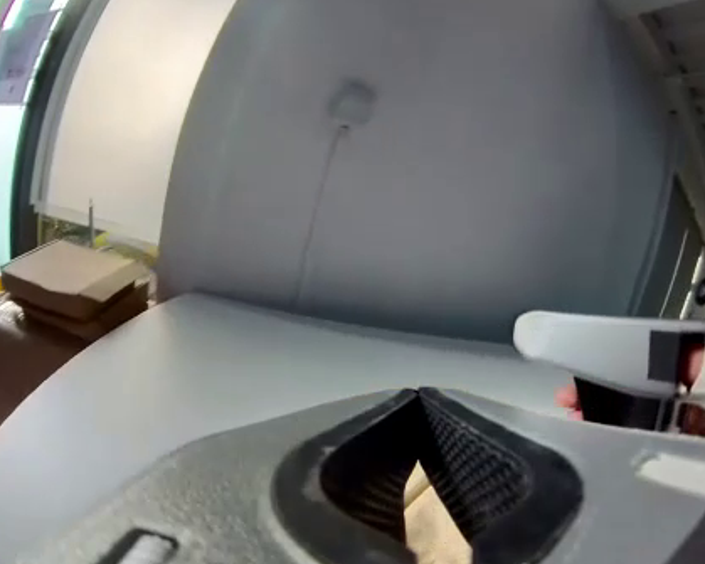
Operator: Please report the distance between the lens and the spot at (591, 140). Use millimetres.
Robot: 639mm
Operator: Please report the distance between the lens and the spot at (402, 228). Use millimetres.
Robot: 650mm
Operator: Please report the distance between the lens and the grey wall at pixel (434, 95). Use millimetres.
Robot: 548mm
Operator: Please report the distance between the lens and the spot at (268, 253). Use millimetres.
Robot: 620mm
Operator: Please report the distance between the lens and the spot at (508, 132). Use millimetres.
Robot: 598mm
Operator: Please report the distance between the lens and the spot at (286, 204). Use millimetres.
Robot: 595mm
